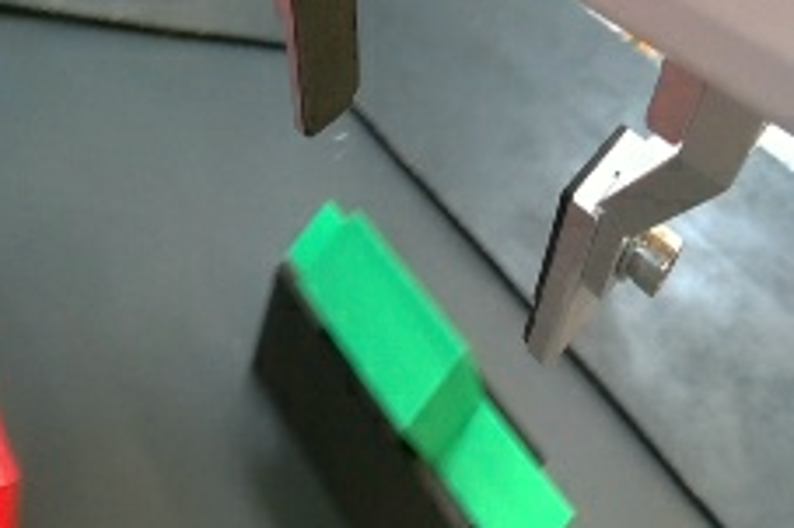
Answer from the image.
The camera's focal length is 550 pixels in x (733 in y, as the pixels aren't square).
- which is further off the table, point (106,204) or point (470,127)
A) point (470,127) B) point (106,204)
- A
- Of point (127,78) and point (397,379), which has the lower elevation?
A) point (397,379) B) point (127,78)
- B
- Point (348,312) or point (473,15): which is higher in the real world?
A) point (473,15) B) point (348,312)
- A
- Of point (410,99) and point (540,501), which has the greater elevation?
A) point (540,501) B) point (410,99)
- A
